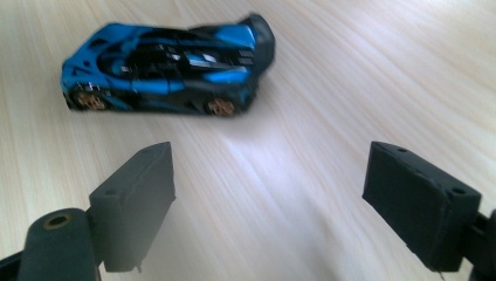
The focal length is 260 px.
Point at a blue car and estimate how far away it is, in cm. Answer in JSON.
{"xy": [166, 70], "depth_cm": 15.7}
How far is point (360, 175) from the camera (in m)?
0.15
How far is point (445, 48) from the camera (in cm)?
19.9
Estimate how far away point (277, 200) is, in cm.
14.4
